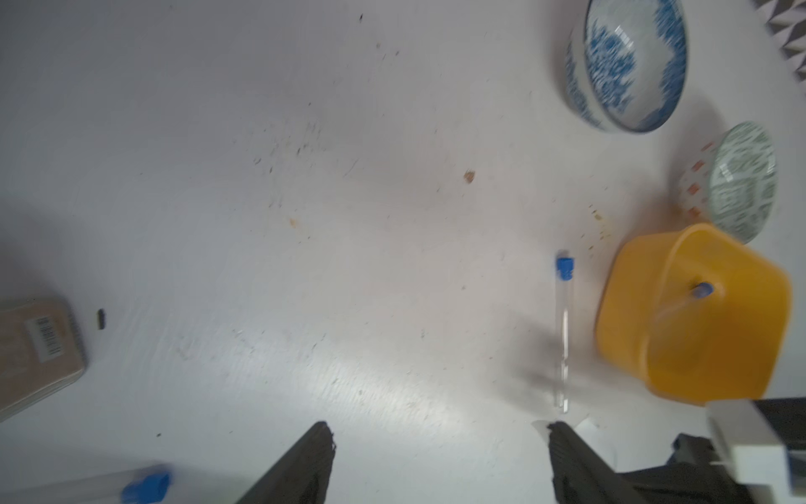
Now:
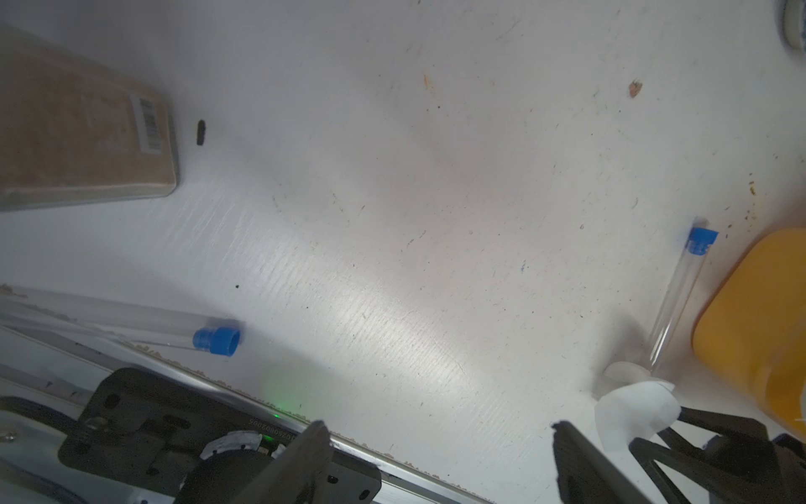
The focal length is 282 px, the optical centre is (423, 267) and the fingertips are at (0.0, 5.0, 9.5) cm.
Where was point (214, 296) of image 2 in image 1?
[138, 449]
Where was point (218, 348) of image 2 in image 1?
[147, 497]
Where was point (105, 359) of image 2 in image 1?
out of view
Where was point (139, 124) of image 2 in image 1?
[36, 342]
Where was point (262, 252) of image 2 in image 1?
[177, 398]
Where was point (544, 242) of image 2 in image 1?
[435, 309]
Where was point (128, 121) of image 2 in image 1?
[25, 344]
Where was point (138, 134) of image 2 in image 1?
[36, 350]
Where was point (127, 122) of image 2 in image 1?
[24, 346]
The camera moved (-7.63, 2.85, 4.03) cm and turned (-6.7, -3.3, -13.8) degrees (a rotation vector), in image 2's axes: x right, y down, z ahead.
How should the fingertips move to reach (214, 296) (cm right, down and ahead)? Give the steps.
Match in image 1: (138, 449)
Lens distortion: small
Corrected for the turn = (138, 449) rotated by (6.7, 3.3, 13.8) degrees = (155, 335)
Shift in x = 155 - 214 = -59 px
Pixels from centre = 155 - 423 = -268 px
Depth = (focal length * move right - pixels from centre * move ahead) / shift = (282 * (-7.63) - (-268) * 4.03) / (-59) = (-2151.66 - (-1080.04)) / (-59) = -1071.62 / (-59) = 18.2 cm
Right of the camera ~ -13.6 cm
Down from the camera ~ 1.7 cm
Offset = (right, down, depth) - fingertips = (-13.6, 1.7, 18.2) - (0.0, 5.0, 9.5) = (-13.6, -3.3, 8.7) cm
Would closing now pinch that exact spot? no
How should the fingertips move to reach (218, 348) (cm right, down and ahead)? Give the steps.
Match in image 1: (147, 497)
Lens distortion: small
Corrected for the turn = (147, 497) rotated by (6.7, 3.3, 13.8) degrees = (157, 377)
Shift in x = 157 - 218 = -61 px
Pixels from centre = 157 - 423 = -266 px
Depth = (focal length * move right - pixels from centre * move ahead) / shift = (282 * (-7.63) - (-266) * 4.03) / (-61) = (-2151.66 - (-1071.98)) / (-61) = -1079.68 / (-61) = 17.7 cm
Right of the camera ~ -13.0 cm
Down from the camera ~ 4.8 cm
Offset = (right, down, depth) - fingertips = (-13.0, 4.8, 17.7) - (0.0, 5.0, 9.5) = (-13.0, -0.2, 8.2) cm
Would closing now pinch that exact spot? no
